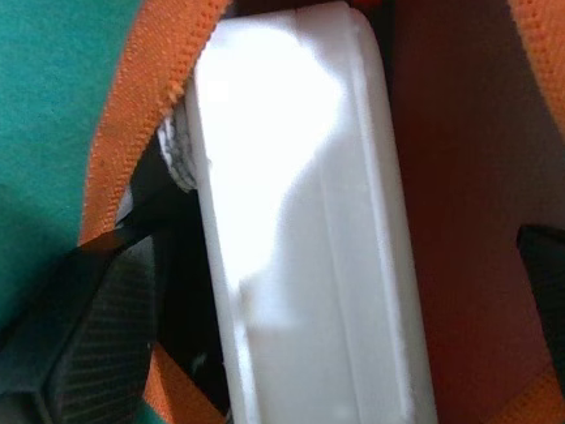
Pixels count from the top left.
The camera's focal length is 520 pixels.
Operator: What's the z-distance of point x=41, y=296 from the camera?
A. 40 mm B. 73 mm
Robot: B.
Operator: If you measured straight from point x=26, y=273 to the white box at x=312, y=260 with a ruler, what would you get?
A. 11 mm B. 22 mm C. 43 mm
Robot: C.
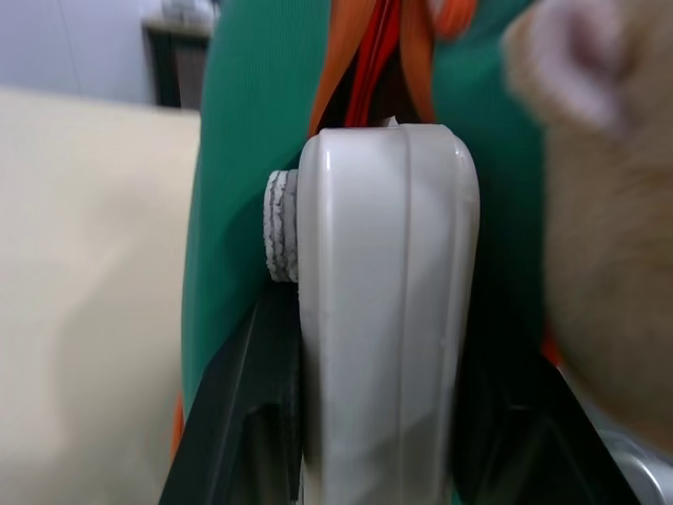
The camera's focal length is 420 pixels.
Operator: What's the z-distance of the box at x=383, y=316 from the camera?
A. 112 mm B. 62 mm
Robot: B.
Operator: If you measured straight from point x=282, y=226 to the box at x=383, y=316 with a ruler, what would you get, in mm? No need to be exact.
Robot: 25 mm
